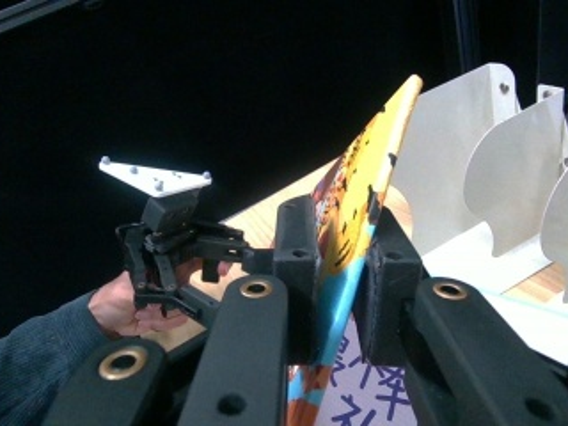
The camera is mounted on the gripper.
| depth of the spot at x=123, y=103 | 111 centimeters |
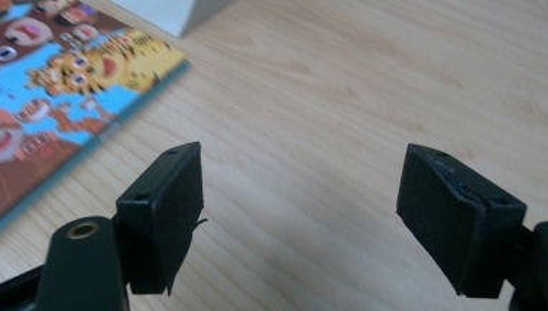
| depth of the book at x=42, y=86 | 18 centimeters |
